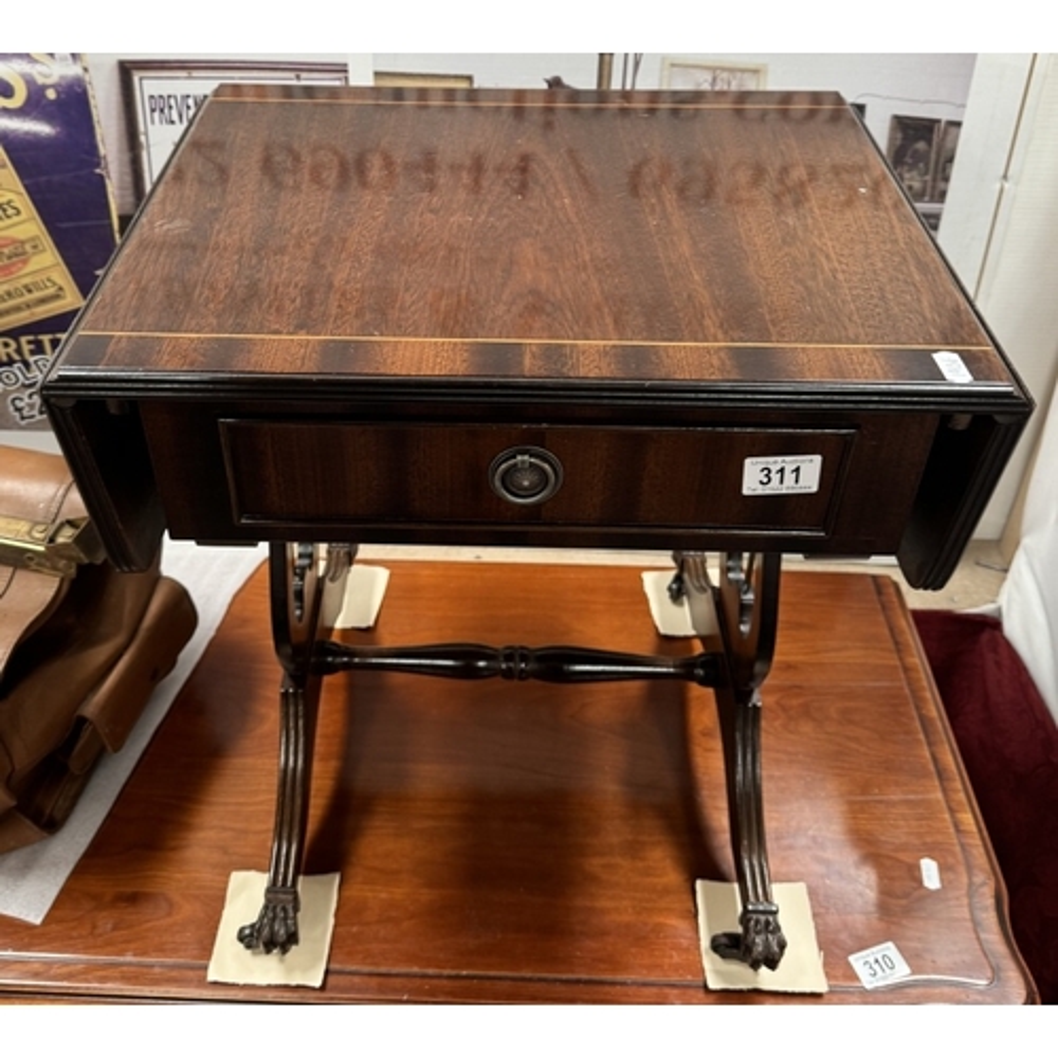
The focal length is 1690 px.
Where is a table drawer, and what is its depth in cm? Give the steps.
Location: (525, 464)
Edge pixels: (227, 470), (836, 477)
Size in the image = √((836 - 227)² + (477 - 470)²) = 609 px
True size ≈ 32.9 cm
Depth = focal length · true size / size in the image = 1690 · 32.9 / 609 = 91.3 cm
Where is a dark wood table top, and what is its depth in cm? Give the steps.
Location: (538, 246)
Edge pixels: (132, 238), (944, 263)
Size in the image = √((944 - 132)² + (263 - 238)²) = 812 px
True size ≈ 46.4 cm
Depth = focal length · true size / size in the image = 1690 · 46.4 / 812 = 96.6 cm
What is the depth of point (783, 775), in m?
1.264
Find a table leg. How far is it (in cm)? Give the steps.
Location: (741, 731)
Edge pixels: (733, 553), (758, 968)
Size in the image = √((758 - 733)² + (968 - 553)²) = 416 px
True size ≈ 28.6 cm
Depth = focal length · true size / size in the image = 1690 · 28.6 / 416 = 116.2 cm
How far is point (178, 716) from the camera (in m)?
1.303
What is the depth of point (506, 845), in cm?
120.6
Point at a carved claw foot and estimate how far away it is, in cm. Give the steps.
Location: (754, 940)
Edge pixels: (716, 953), (781, 927)
Size in the image = √((781 - 716)² + (953 - 927)²) = 70 px
True size ≈ 4.6 cm
Depth = focal length · true size / size in the image = 1690 · 4.6 / 70 = 111.1 cm
